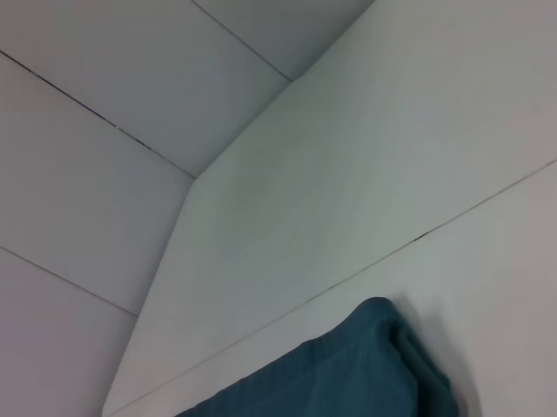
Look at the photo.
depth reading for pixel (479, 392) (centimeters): 32
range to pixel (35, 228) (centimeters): 100
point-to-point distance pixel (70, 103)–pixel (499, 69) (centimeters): 93
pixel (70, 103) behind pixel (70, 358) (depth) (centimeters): 18
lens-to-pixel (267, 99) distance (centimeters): 111
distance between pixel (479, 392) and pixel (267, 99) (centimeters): 88
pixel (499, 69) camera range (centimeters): 49
